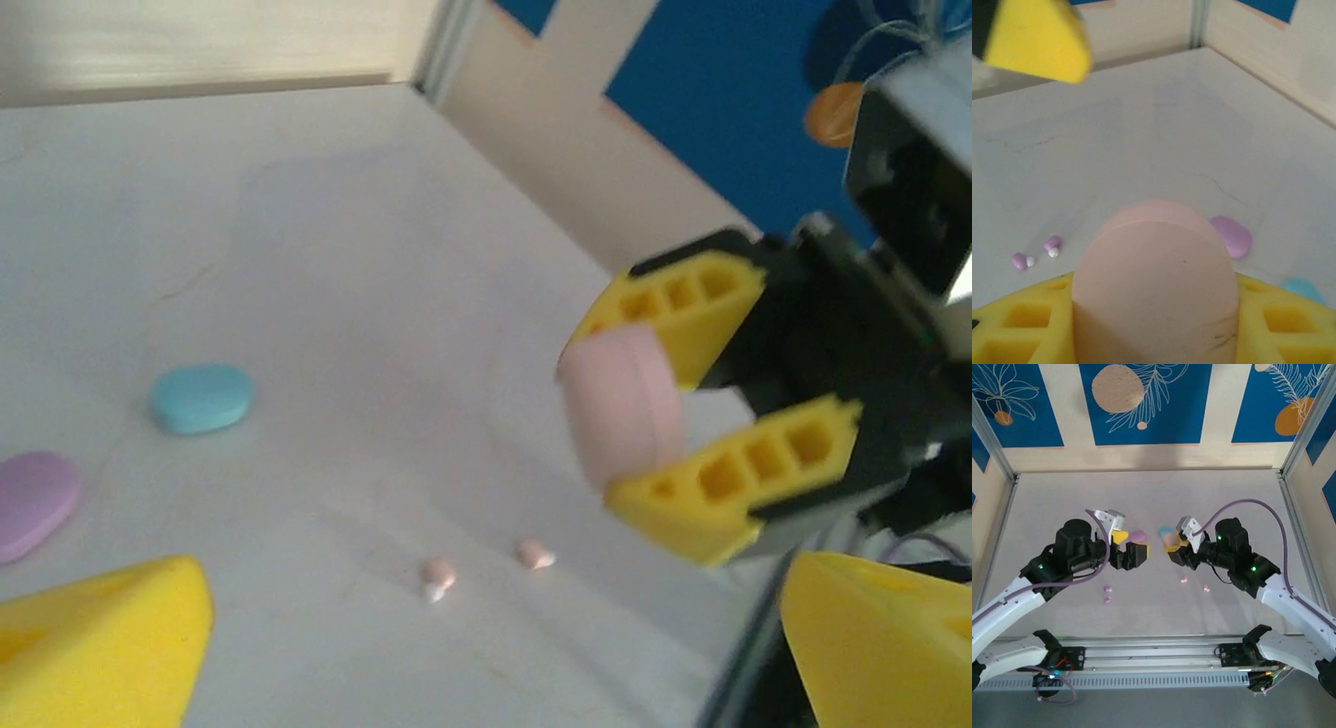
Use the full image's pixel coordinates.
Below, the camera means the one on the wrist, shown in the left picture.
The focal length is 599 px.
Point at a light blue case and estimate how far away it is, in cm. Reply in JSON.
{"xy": [200, 397], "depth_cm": 37.6}
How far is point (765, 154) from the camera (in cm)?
62.9
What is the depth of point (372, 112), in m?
0.72
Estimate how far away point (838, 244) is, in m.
0.18
